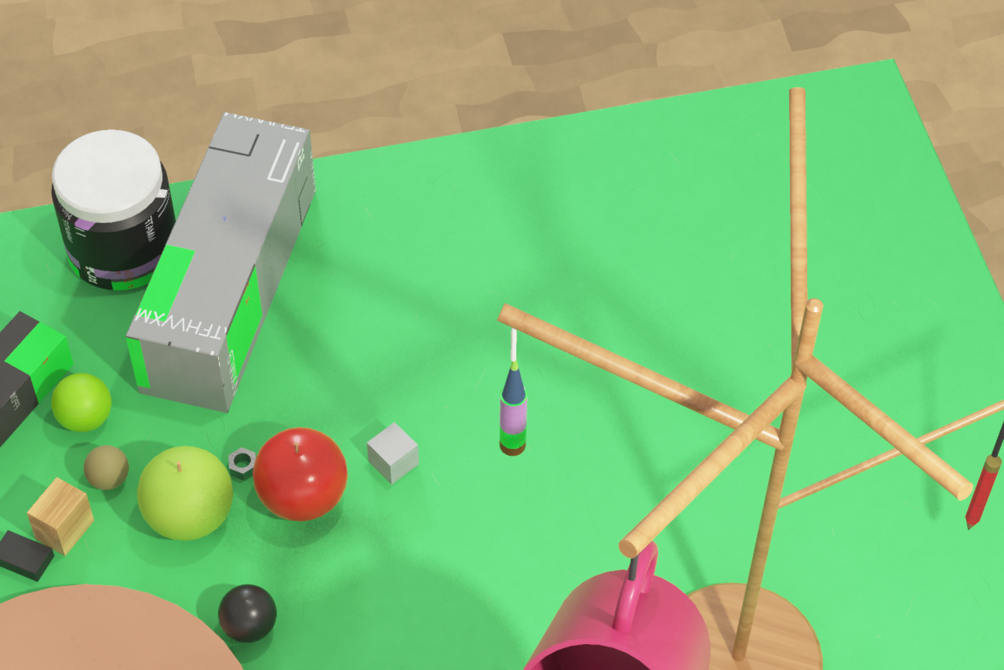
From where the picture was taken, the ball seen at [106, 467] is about 152 cm away.
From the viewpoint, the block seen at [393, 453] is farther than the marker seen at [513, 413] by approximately 24 cm.
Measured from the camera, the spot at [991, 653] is 147 cm away.
